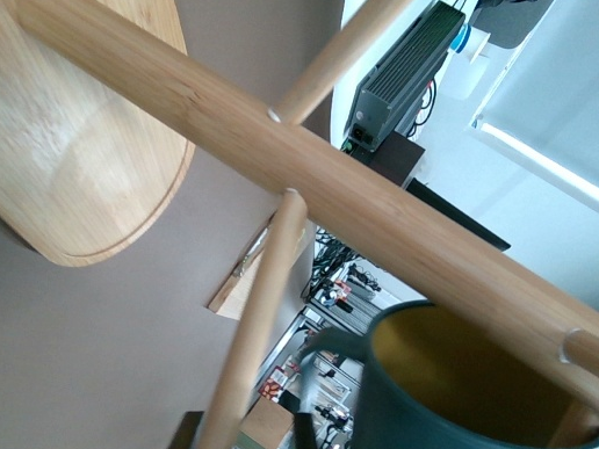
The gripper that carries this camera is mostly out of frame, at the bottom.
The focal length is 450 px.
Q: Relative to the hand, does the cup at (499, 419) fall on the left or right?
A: right
